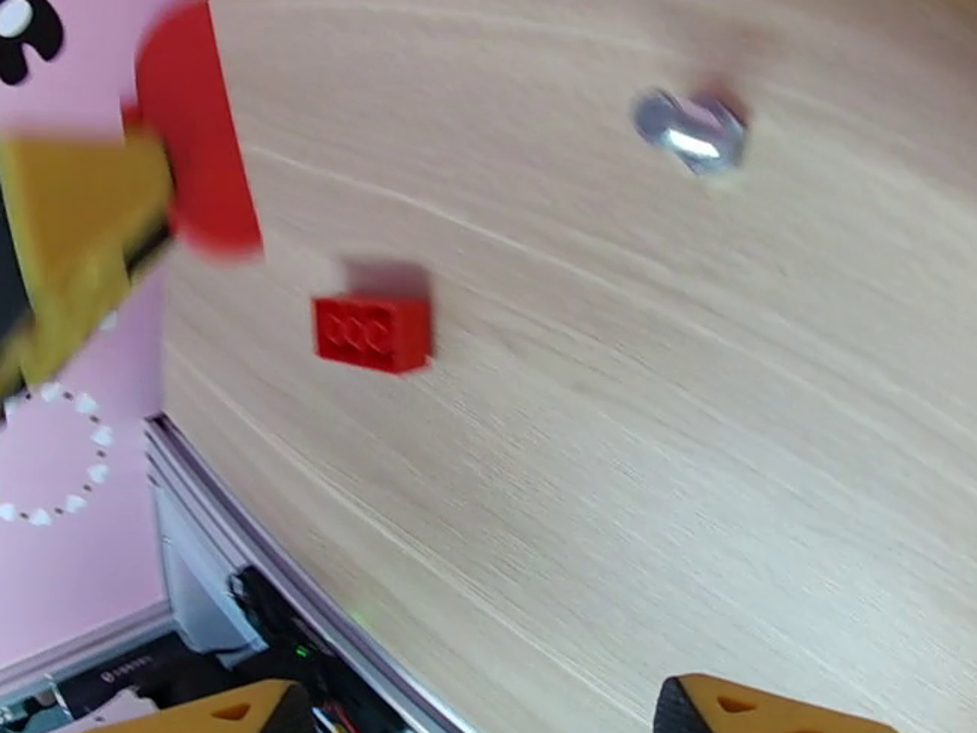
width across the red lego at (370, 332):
3.4 cm
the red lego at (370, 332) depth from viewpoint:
28.5 cm
